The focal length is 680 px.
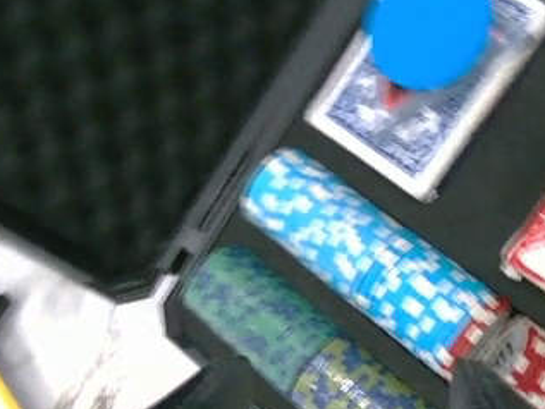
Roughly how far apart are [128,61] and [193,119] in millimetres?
39

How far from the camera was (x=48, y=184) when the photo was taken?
1.127ft

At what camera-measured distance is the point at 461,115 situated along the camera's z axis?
0.268 meters

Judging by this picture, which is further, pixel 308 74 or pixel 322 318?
pixel 308 74

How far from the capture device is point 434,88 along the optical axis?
260 millimetres

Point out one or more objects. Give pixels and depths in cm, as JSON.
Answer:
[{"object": "case", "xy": [31, 26], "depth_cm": 33.3}]

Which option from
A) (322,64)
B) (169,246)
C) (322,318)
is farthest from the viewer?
(169,246)

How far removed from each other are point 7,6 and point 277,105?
0.411 ft

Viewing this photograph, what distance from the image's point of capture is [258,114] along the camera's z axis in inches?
12.79

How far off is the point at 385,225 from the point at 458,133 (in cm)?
4.7

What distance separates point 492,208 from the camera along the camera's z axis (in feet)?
0.857

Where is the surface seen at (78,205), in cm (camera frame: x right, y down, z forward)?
(-9.2, 0.2, 34.5)

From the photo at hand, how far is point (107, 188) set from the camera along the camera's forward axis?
0.345 m

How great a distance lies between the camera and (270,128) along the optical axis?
320 millimetres

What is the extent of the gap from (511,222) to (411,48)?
78mm

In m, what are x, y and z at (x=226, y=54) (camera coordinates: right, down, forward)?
(-0.020, -0.069, 0.333)

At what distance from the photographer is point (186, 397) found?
12.1 centimetres

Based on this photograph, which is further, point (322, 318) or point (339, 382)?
point (322, 318)
